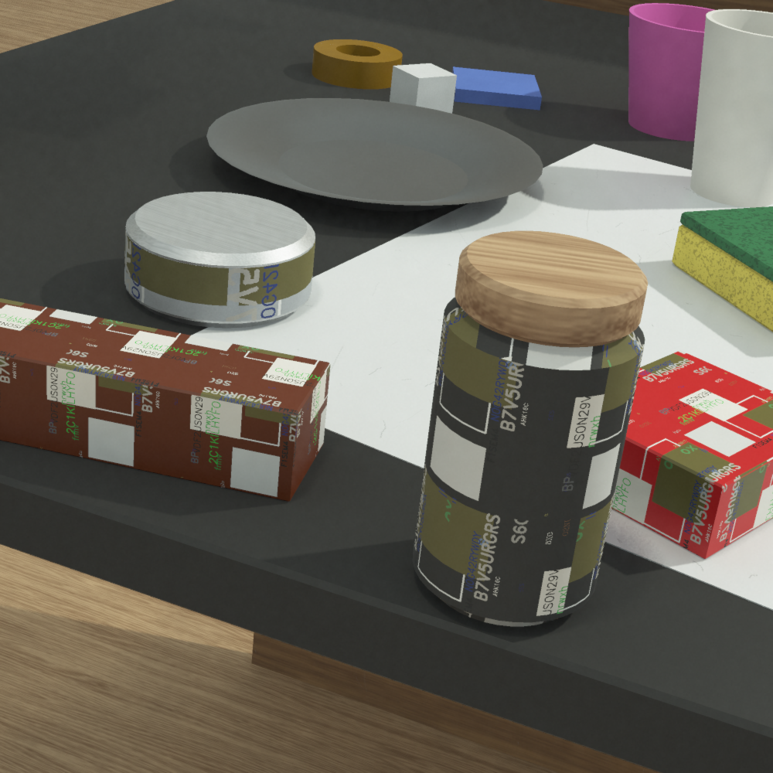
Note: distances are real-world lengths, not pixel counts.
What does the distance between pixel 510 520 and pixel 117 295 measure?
282 mm

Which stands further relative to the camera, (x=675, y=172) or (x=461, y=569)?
(x=675, y=172)

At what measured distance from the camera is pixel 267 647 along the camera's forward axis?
70.34 inches

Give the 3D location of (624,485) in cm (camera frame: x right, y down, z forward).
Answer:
(8.5, 3.5, 50.7)

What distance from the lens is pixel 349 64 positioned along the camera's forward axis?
984 mm

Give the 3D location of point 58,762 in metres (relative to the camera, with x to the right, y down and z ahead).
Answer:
(-0.374, 0.429, 1.615)

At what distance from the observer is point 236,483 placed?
0.50m

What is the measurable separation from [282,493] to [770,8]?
0.93 meters

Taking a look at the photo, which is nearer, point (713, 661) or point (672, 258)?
point (713, 661)

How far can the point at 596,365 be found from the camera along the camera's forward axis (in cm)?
40.1

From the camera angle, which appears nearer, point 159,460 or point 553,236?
point 553,236

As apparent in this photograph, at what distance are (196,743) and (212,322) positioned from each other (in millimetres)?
1155

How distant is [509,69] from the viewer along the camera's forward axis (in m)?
1.08

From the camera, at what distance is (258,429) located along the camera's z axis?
487 millimetres

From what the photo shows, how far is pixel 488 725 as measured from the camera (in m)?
1.70

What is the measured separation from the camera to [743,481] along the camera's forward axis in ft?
1.60

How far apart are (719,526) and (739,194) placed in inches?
15.61
